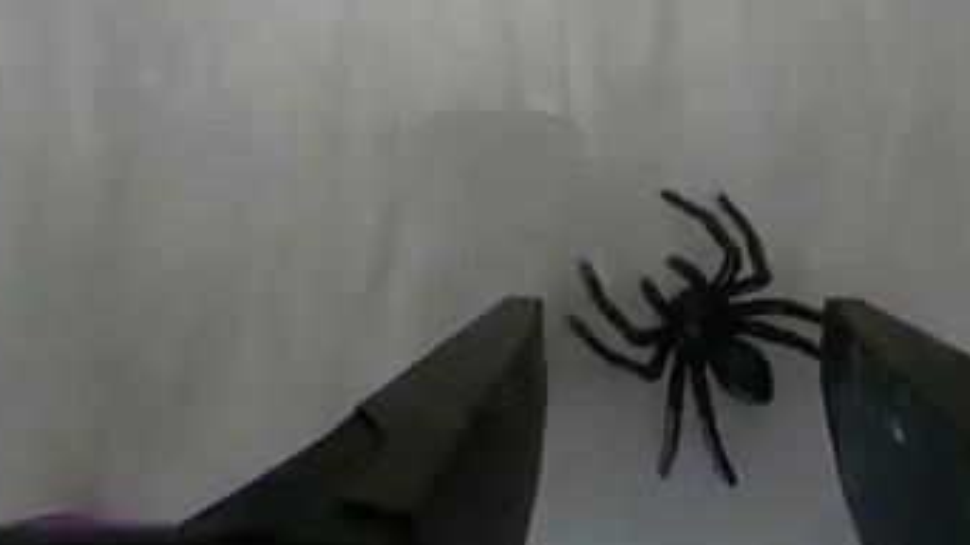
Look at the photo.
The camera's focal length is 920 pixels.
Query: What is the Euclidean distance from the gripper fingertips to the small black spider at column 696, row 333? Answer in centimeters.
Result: 1.3 cm
